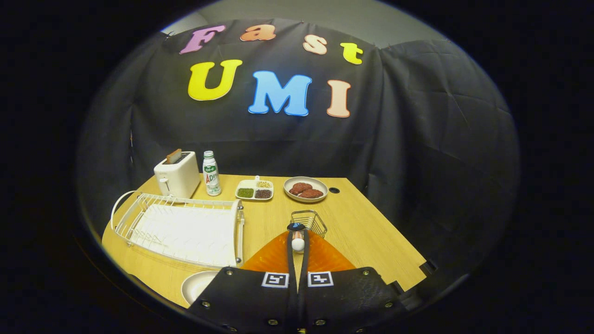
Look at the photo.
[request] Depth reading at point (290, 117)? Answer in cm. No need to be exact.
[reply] Approximately 80 cm.
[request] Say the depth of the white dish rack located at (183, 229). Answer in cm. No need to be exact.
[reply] Approximately 32 cm.
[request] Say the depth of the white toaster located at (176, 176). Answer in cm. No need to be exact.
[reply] Approximately 39 cm.
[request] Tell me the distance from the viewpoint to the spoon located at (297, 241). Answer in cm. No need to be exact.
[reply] Approximately 12 cm.
